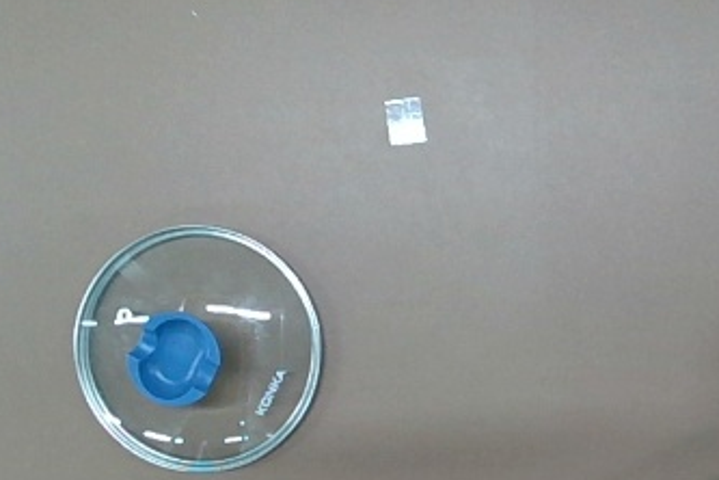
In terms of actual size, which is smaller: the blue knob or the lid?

The blue knob

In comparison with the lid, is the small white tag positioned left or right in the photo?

Right

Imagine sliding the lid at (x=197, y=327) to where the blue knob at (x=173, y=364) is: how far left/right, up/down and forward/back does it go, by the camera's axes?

Left 16 mm; down 23 mm; forward 3 mm

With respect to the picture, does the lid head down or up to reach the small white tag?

Up

